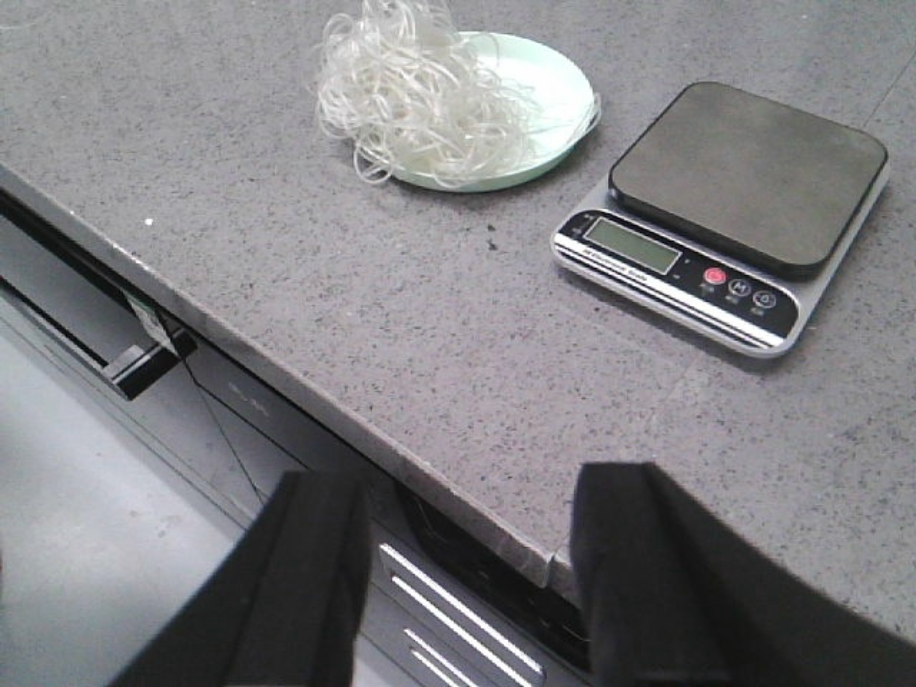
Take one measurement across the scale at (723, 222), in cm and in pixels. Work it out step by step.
Physical span ≈ 14.0 cm
Edges: (623, 156), (841, 261)
Span in pixels = sqrt((841 - 623)^2 + (261 - 156)^2) = 242 px
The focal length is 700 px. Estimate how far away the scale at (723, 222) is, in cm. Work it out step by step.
Depth = focal length * physical span / span in pixels = 700 * 14.0 / 242 = 40.5 cm
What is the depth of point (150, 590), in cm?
117.9
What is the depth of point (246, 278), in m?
0.44
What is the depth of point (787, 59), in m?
0.58
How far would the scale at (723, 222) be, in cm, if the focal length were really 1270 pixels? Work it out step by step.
Depth = focal length * physical span / span in pixels = 1270 * 14.0 / 242 = 73.5 cm
